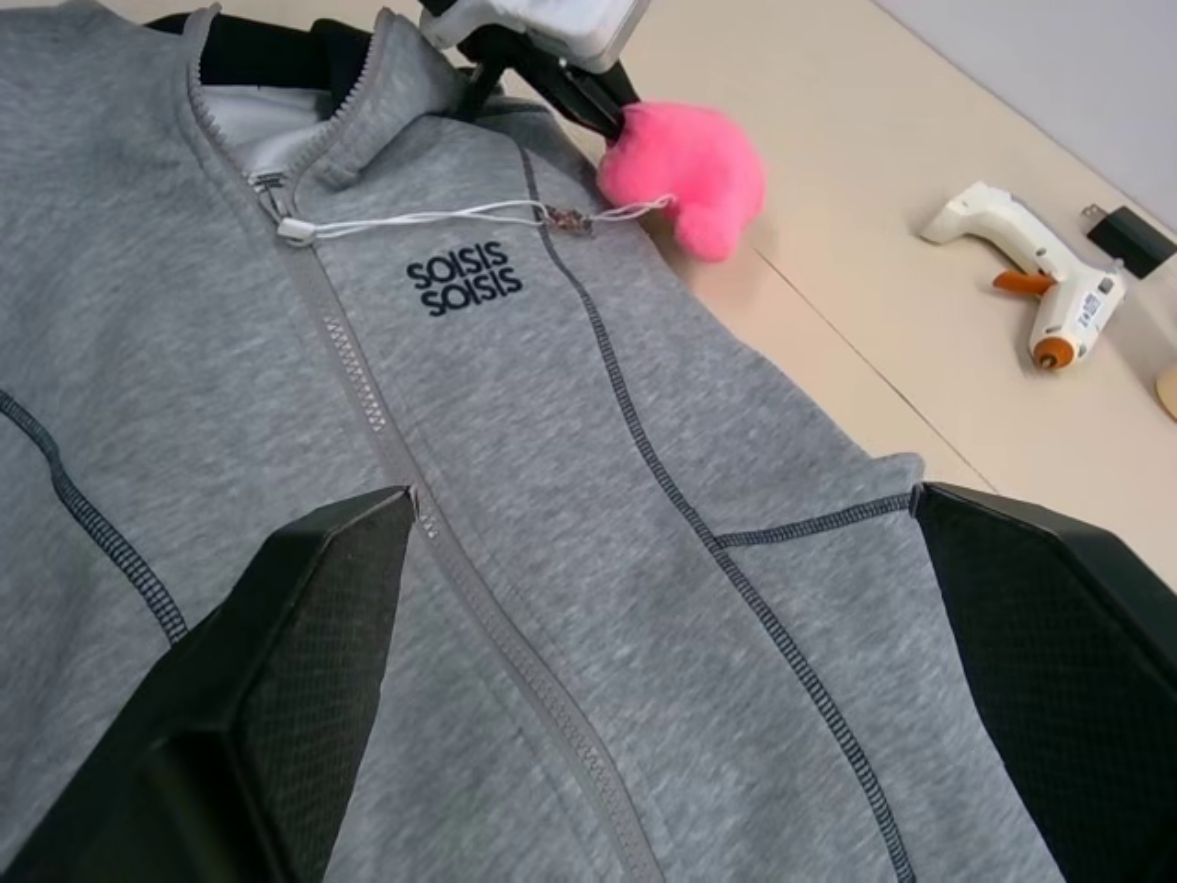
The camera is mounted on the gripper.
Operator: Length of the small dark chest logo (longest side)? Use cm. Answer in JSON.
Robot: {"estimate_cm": 3.9}
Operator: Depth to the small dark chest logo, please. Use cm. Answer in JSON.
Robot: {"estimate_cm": 29.1}
